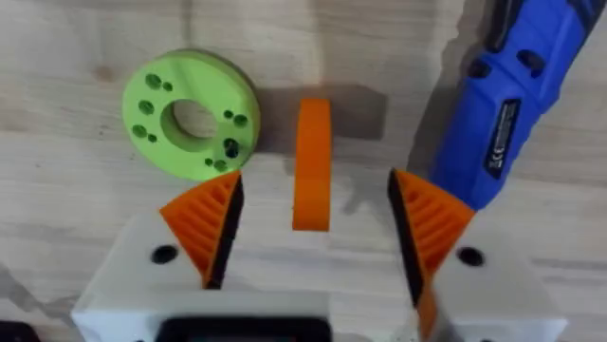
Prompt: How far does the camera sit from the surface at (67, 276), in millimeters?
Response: about 341 mm

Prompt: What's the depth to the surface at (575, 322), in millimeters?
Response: about 353 mm

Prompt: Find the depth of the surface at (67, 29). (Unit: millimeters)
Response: about 218 mm

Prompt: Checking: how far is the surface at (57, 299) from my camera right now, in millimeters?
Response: about 360 mm

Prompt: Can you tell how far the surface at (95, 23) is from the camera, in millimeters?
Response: about 215 mm

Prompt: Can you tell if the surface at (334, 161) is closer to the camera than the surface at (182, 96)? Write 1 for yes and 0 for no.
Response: 0

